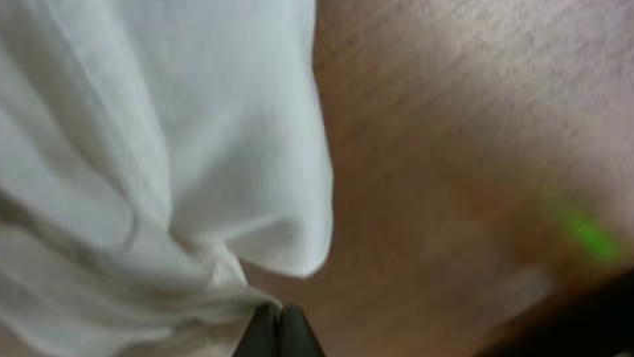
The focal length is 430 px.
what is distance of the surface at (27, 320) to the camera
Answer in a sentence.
The surface at (27, 320) appears at a camera distance of 11.4 centimeters.

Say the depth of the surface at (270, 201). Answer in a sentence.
The surface at (270, 201) lies at roughly 9.9 centimeters from the camera.

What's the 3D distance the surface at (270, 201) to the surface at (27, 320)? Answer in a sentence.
The surface at (27, 320) lies at a distance from the surface at (270, 201) of about 8.0 centimeters.

